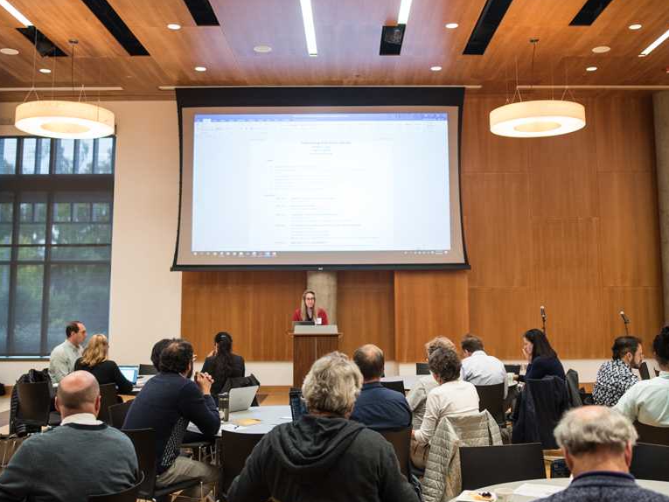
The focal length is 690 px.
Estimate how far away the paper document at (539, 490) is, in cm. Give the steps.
Endpoints: (513, 492), (565, 486)
Physical size ≈ 22.7 cm
Size in pixels = √((565 - 513)² + (492 - 486)²) = 52 px
Distance from the camera = focal length · physical size / size in pixels = 690 · 22.7 / 52 = 301.2 cm
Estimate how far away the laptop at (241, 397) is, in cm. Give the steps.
Endpoints: (228, 393), (257, 393)
Physical size ≈ 21.8 cm
Size in pixels = 257 - 228 = 29 px
Distance from the camera = focal length · physical size / size in pixels = 690 · 21.8 / 29 = 518.7 cm
